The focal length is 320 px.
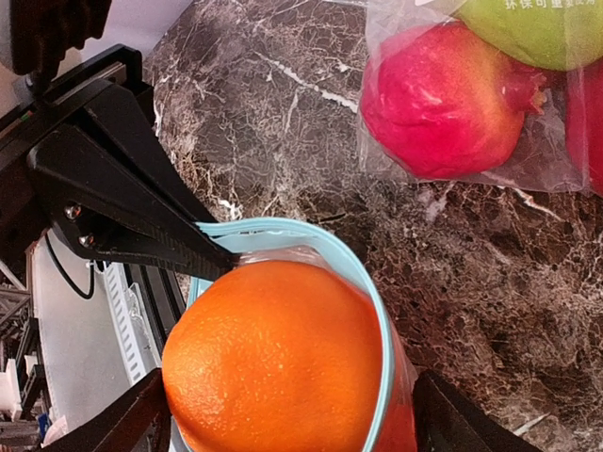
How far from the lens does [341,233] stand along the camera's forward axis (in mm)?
190

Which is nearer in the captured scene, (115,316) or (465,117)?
(465,117)

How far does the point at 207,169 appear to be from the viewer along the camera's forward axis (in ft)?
0.896

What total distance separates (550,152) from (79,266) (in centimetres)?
54.2

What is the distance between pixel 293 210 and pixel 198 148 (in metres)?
0.133

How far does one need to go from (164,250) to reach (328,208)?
0.361ft

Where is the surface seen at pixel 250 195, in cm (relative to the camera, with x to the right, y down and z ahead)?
(-3.1, -2.3, 23.8)

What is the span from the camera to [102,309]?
0.341 metres

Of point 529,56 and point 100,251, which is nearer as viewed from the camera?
point 529,56

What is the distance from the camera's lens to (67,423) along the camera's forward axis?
37.5 centimetres

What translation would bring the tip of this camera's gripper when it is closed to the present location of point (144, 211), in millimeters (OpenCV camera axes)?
(-47, -57, 1)

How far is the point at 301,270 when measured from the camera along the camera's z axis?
0.092 meters

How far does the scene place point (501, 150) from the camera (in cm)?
10.3

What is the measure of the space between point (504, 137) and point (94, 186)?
0.143m

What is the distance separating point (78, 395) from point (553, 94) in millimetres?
605

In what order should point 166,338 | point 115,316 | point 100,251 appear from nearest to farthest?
point 100,251 → point 166,338 → point 115,316

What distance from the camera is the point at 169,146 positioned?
0.322m

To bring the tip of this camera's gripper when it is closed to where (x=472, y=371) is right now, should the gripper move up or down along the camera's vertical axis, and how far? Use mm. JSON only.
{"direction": "down", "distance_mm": 20}

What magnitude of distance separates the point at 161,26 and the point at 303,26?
31.9cm

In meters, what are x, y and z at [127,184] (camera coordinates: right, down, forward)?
(-0.052, -0.013, 0.092)

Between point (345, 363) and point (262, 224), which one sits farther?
point (262, 224)

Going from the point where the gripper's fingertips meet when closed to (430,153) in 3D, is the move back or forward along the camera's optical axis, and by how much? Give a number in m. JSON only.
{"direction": "forward", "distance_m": 0.018}

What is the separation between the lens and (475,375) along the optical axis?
13.0cm

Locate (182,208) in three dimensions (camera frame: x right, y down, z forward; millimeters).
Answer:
(-36, -6, 102)

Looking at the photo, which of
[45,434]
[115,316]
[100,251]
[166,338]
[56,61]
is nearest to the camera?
[56,61]

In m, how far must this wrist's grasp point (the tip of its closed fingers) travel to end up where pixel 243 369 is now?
0.029

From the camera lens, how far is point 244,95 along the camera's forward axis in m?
0.269
